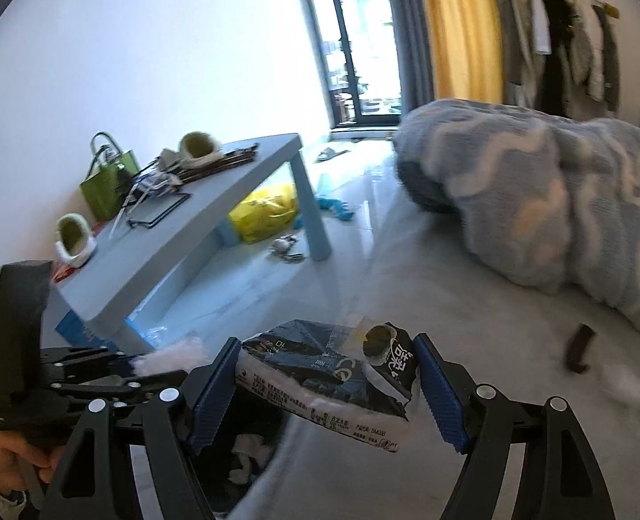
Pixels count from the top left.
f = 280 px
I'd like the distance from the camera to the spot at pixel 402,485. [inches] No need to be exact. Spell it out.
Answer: Five inches
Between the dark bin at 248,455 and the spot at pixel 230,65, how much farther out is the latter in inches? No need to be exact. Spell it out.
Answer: Twenty-two inches
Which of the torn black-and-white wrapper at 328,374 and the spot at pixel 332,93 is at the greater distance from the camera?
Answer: The spot at pixel 332,93
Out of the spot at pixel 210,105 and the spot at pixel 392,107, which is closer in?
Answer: The spot at pixel 210,105
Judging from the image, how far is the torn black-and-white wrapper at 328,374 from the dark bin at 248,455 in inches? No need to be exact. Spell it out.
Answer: Twenty-three inches
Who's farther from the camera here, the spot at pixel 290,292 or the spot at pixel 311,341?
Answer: The spot at pixel 290,292
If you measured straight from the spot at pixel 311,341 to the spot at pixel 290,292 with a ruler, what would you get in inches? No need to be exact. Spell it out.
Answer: Thirty-two inches
